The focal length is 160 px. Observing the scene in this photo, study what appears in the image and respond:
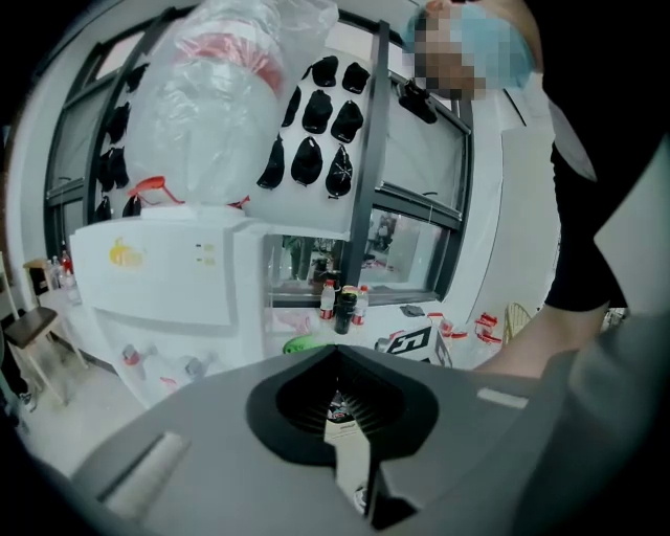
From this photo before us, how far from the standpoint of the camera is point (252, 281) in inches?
5.42

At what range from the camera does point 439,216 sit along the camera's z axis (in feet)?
3.117

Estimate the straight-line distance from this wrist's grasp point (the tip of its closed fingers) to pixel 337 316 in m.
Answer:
0.606

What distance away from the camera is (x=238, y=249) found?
12.5 cm

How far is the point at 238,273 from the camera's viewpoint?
130mm

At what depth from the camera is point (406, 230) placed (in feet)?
3.369

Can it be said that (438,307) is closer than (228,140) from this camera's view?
No

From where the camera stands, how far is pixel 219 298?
126 mm

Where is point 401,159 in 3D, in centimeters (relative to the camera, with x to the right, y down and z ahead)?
(38.5, -62.0, 76.9)

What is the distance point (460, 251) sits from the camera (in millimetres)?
1052

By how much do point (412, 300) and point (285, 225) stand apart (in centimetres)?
101.6

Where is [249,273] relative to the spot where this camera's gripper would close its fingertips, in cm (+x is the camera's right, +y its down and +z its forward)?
(-8.6, -4.7, 2.5)

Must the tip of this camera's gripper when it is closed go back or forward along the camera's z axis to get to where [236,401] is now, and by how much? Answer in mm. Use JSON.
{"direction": "back", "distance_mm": 68}

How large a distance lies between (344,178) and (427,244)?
0.845 m

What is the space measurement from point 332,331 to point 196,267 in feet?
2.183

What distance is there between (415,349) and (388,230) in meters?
0.946

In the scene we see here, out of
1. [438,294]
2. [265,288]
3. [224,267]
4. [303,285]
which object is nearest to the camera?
[224,267]

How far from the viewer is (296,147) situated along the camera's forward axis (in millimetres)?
650

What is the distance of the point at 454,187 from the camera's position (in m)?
0.962

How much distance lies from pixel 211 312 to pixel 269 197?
2.327 feet

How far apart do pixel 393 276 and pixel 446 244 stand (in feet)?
1.780

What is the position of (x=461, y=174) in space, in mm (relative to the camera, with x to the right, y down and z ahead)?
(1002, -735, 945)

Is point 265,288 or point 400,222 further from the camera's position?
point 400,222

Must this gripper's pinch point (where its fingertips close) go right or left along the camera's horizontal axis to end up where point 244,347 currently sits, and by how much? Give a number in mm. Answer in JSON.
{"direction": "left", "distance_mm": 112}

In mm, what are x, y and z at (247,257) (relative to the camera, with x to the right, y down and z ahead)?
(-77, -9, 130)

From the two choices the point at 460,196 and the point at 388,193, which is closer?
the point at 388,193

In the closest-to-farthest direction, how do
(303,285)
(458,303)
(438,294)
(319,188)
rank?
(319,188)
(303,285)
(458,303)
(438,294)
